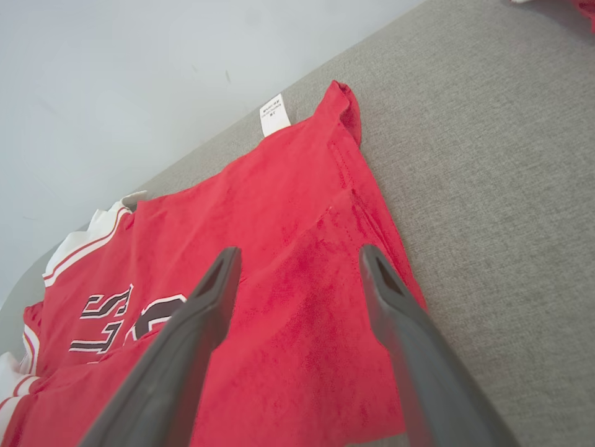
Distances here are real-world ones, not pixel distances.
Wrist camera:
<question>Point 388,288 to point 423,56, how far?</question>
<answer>My estimate is 22.0 cm.</answer>
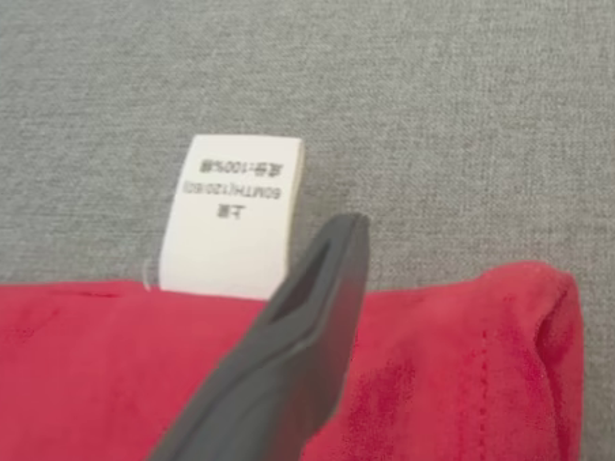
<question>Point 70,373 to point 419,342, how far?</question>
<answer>My estimate is 7.0 cm.</answer>
